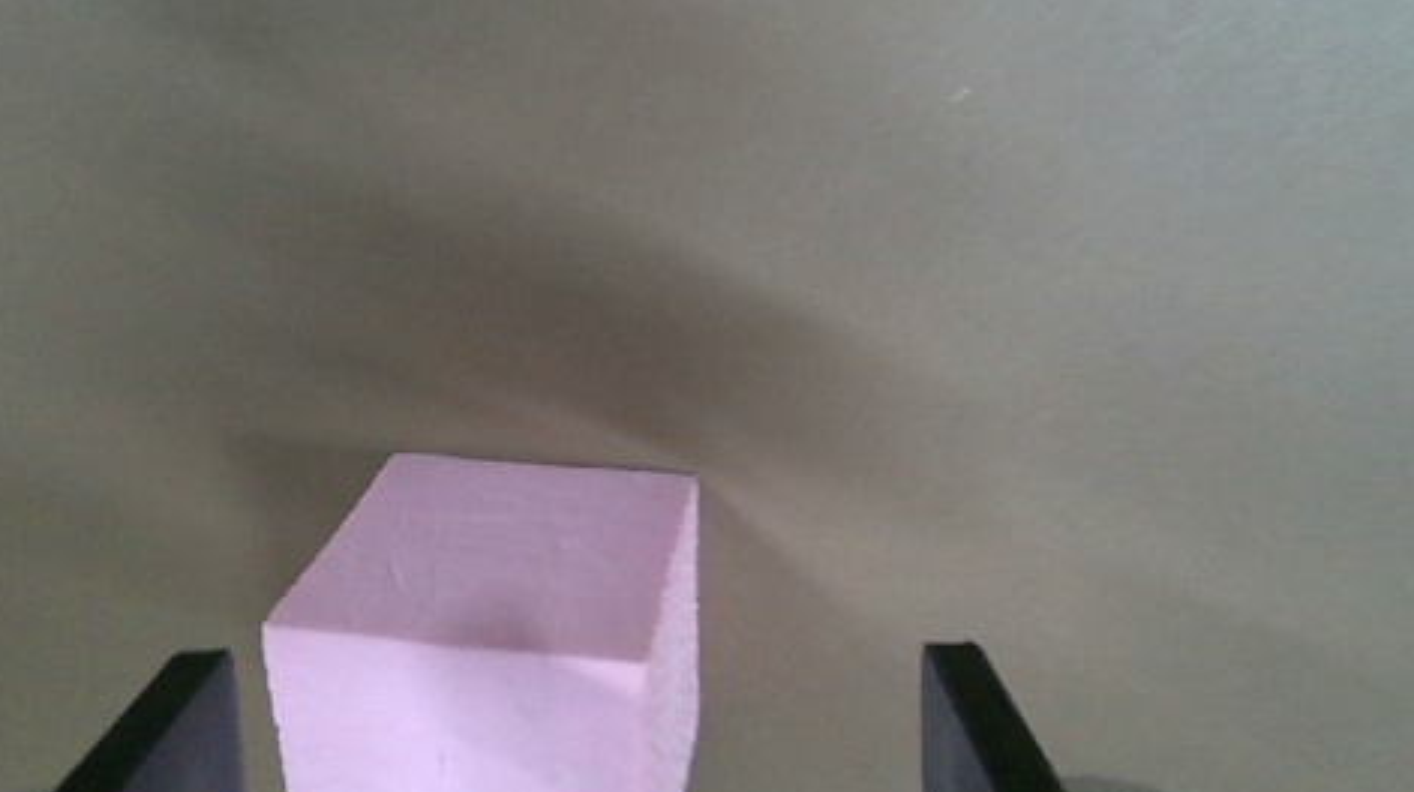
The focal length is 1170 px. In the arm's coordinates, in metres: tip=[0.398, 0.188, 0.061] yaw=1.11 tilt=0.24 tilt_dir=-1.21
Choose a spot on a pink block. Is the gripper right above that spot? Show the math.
Pink block: at (481, 664)
Going straight down, the gripper lands at: (596, 625)
Offset right in the picture: about -0.016 m
Offset up in the picture: about -0.004 m
Picture right, in the arm's axes = (cos(yaw), sin(yaw)) = (cos(1.11), sin(1.11)) = (0.445, 0.896)
Picture up, in the arm's axes = (-sin(yaw), cos(yaw)) = (-0.896, 0.445)
Move = offset right * picture right + offset up * picture up = -0.016 * (0.445, 0.896) + (-0.004) * (-0.896, 0.445) = (-0.004, -0.016) m
Goal = tip + move = (0.398, 0.188) + (-0.004, -0.016) = (0.394, 0.172) m
Distance to move = sqrt((-0.004)^2 + (-0.016)^2) = 0.016 m
Lined up (within 0.02 m)? 0.016 < 0.02, so yes
